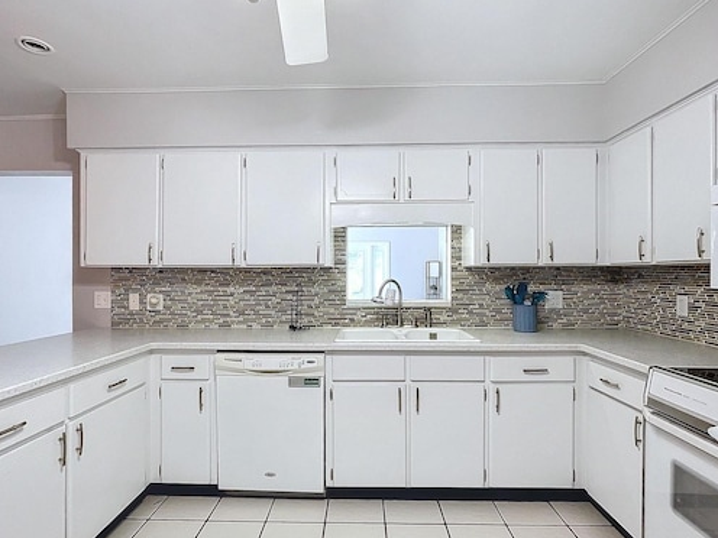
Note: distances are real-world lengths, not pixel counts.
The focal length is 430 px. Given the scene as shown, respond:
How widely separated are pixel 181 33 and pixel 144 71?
0.53 metres

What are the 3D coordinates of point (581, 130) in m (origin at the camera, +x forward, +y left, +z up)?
(2.63, -1.34, 0.83)

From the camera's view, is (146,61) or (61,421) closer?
(61,421)

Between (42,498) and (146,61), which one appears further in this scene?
(146,61)

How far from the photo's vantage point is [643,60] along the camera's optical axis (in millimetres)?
2245

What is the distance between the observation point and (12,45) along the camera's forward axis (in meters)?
2.14

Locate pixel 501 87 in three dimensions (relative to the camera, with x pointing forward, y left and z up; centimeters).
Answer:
(263, -86, 110)

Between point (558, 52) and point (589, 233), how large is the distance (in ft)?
3.48

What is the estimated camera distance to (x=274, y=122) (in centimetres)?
269

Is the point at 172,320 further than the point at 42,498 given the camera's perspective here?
Yes

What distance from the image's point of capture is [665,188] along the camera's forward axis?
2137mm

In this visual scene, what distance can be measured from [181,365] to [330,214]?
48.3 inches

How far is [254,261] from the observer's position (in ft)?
8.93

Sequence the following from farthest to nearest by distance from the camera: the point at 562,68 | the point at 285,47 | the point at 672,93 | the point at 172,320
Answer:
the point at 172,320
the point at 562,68
the point at 672,93
the point at 285,47

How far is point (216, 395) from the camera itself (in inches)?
94.8

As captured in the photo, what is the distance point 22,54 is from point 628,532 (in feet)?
12.2

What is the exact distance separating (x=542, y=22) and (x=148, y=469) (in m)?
3.00

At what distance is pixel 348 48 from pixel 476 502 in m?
2.49

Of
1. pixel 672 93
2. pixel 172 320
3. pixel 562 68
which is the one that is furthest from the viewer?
pixel 172 320

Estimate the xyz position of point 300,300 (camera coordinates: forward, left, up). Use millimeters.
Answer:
(2970, 399, -213)

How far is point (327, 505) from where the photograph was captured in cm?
234

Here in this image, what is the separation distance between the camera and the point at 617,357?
199 centimetres

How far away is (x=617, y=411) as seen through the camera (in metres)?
2.02
